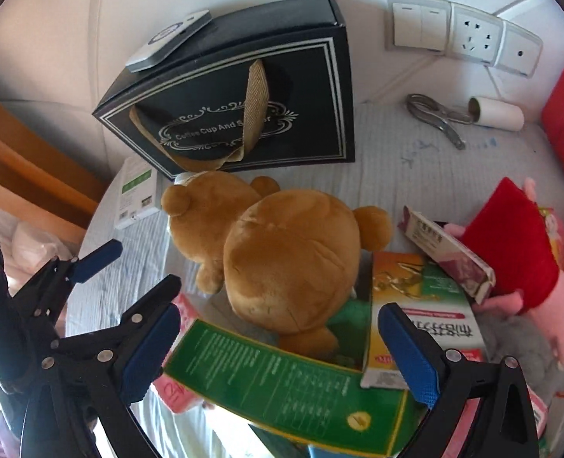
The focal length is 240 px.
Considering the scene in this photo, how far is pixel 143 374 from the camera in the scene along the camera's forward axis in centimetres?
6.2

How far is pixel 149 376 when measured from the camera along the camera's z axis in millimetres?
66

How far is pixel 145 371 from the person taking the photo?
64mm

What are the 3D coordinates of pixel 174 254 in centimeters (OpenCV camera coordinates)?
(-13.8, 3.3, 28.5)

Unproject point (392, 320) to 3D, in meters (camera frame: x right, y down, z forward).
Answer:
(0.048, 0.040, 0.091)

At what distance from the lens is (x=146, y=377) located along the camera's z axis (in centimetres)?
6.4

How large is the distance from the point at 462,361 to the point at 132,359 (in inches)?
4.51

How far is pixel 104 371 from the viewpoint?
0.049m

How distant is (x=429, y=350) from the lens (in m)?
0.068

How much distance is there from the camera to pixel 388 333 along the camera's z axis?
93 mm

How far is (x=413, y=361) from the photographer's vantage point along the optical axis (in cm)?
7.0

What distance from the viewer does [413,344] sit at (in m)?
0.073

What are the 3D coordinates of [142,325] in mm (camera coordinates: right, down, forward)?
(-54, 37, 76)
